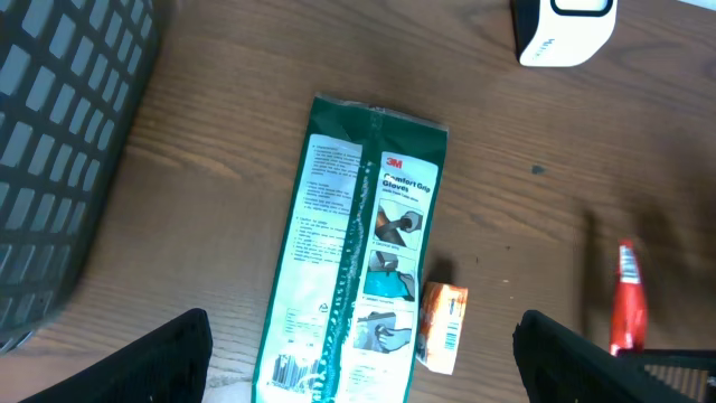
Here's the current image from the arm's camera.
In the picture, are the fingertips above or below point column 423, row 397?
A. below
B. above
B
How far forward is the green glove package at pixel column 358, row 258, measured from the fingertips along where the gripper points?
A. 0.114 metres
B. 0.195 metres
B
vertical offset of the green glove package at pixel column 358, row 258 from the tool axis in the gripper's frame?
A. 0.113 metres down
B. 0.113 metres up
A
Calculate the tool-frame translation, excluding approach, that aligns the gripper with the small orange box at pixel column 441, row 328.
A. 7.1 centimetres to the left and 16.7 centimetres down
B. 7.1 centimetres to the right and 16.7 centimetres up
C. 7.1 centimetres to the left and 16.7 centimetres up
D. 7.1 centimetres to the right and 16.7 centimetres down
D
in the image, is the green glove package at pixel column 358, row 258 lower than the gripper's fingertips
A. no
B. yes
A
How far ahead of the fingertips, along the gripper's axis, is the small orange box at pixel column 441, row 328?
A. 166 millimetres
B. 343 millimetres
A
